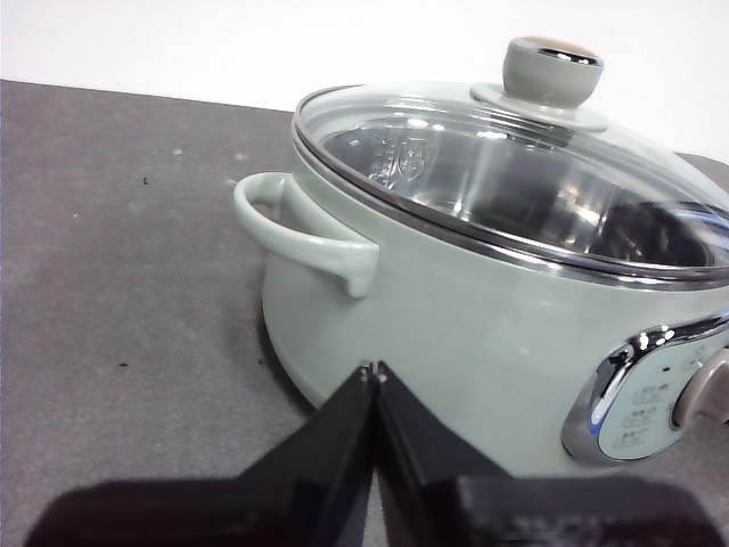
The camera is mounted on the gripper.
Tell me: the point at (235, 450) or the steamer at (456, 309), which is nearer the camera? The steamer at (456, 309)
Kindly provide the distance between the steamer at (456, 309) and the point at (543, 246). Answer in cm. 4.0 cm
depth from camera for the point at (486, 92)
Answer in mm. 266 mm
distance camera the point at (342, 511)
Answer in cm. 8.6 cm
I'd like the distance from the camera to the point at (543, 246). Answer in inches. 7.3 in
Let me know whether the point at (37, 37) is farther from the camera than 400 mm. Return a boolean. True
